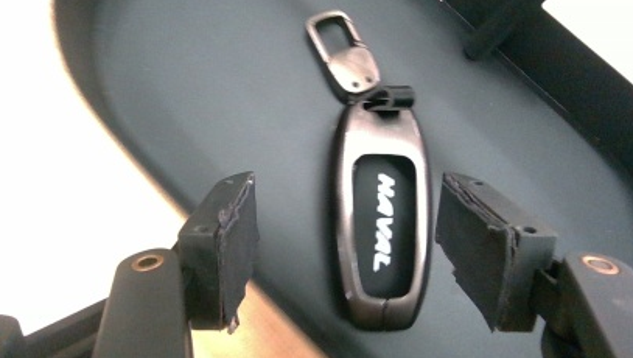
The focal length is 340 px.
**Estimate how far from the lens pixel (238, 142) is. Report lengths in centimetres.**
Pixel (238, 142) sits about 14.6 cm away.

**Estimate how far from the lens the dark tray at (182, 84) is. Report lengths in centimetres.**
The dark tray at (182, 84) sits about 14.9 cm away.

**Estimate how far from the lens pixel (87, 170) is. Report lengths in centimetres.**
Pixel (87, 170) sits about 13.9 cm away.

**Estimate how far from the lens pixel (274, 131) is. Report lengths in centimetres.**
Pixel (274, 131) sits about 14.9 cm away.

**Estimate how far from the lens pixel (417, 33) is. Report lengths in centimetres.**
Pixel (417, 33) sits about 16.4 cm away.

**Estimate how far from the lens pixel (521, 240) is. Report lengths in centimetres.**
Pixel (521, 240) sits about 6.6 cm away.

